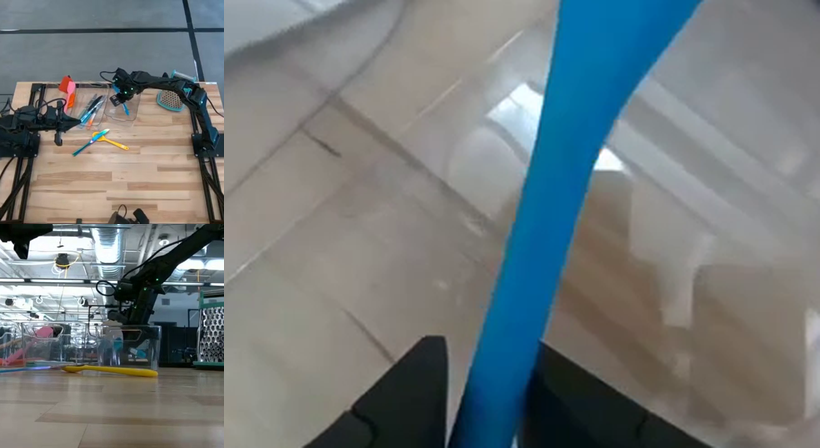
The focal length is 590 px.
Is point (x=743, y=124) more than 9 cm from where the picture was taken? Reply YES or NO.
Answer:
YES
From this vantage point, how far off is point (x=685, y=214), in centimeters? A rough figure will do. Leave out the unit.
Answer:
15
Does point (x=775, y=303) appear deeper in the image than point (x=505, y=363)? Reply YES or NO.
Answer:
YES
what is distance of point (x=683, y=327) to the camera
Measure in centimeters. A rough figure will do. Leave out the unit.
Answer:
15
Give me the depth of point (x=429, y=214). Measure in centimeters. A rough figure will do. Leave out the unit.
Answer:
16
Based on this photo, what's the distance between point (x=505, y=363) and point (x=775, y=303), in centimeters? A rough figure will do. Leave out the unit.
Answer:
8
